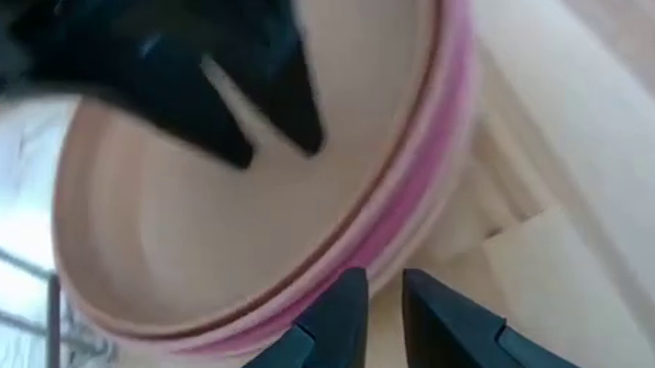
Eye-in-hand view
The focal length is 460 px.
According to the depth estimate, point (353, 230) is 11.9 centimetres from the camera.
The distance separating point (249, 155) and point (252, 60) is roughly 5.9 centimetres.
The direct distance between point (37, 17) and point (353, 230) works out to 10.9 centimetres.
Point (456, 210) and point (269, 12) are 9.1 centimetres apart.
